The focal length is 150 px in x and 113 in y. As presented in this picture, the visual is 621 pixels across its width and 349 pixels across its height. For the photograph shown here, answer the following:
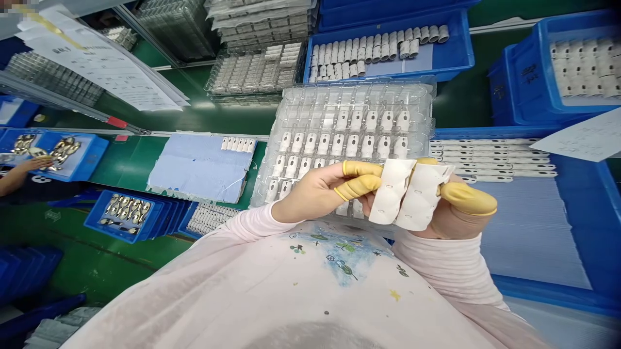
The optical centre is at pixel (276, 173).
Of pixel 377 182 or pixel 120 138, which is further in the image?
pixel 120 138

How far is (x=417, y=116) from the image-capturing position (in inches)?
13.91

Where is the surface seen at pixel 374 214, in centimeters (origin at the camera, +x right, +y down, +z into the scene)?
(9.1, 5.1, 14.1)

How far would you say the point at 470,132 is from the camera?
19.89 inches

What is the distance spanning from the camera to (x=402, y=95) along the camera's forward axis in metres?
0.387

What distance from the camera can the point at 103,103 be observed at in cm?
109.4

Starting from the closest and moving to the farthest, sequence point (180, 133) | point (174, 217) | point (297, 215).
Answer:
point (297, 215), point (180, 133), point (174, 217)

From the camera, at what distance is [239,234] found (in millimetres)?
281

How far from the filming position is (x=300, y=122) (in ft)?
1.395

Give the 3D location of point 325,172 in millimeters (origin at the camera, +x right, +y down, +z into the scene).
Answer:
(51, -1, 154)

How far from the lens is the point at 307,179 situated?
16.3cm

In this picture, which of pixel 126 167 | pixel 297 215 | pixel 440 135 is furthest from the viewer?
pixel 126 167

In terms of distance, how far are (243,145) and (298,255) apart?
1.925ft

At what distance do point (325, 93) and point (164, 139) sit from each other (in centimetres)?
93.8

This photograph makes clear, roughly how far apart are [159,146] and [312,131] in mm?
928

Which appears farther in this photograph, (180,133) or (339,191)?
(180,133)

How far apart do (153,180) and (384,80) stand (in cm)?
104.2

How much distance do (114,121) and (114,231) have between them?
50.01 inches

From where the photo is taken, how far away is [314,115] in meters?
0.423

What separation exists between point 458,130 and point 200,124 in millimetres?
1941

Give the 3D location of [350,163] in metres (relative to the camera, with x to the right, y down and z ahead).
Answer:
(0.071, -0.012, 0.145)

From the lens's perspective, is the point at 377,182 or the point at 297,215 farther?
the point at 297,215

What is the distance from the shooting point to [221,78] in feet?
2.685
